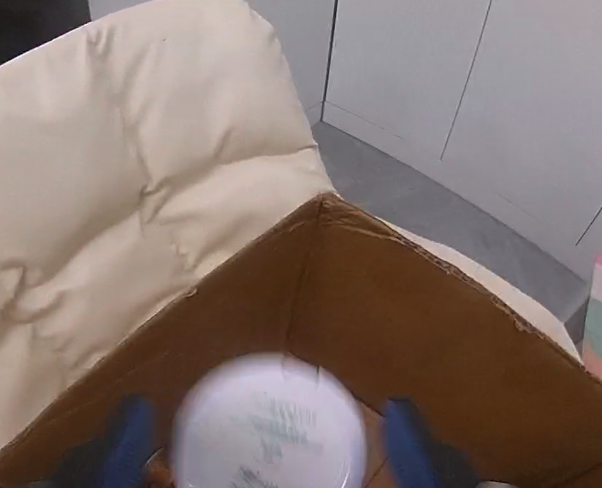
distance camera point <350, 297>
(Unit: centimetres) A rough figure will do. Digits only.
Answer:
34
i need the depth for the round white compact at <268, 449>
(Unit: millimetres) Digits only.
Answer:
101
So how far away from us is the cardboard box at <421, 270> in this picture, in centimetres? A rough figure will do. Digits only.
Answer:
29
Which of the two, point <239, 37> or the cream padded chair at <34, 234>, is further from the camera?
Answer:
point <239, 37>
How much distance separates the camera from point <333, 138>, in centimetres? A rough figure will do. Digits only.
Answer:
143
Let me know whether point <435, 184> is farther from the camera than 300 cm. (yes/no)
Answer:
No.
